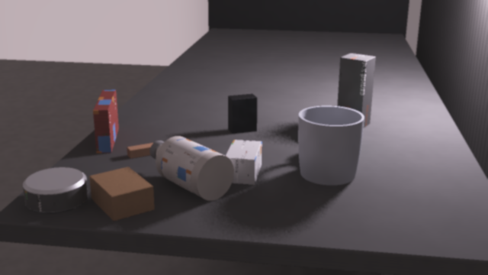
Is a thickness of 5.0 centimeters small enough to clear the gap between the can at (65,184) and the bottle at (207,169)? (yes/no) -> yes
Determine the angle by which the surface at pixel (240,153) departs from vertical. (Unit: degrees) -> 90
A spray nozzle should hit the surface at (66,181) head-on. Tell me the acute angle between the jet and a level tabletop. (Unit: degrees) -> 90
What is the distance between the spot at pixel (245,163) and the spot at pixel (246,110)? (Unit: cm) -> 23.0
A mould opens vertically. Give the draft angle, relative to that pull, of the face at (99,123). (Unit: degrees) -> 0
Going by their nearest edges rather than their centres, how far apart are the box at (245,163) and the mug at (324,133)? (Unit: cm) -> 6.0
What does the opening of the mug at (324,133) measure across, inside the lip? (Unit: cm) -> 9.2
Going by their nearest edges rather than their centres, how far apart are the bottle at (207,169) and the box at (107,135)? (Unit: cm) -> 11.1
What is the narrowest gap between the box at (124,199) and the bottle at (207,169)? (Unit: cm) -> 4.1
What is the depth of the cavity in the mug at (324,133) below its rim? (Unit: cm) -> 9.3
